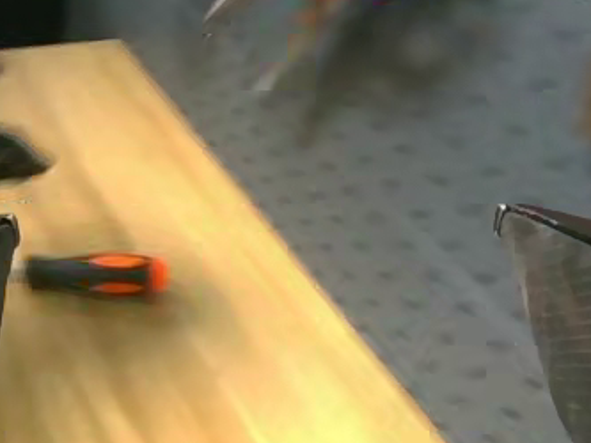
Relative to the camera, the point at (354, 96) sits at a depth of 392 mm.
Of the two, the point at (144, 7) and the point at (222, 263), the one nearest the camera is the point at (222, 263).
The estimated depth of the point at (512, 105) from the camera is 313 mm.
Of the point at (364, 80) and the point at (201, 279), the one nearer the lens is the point at (364, 80).
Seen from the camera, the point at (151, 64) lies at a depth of 604 mm.
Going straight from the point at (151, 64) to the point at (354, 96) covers 273 mm.
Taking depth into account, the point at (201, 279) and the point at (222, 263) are 22 mm apart.
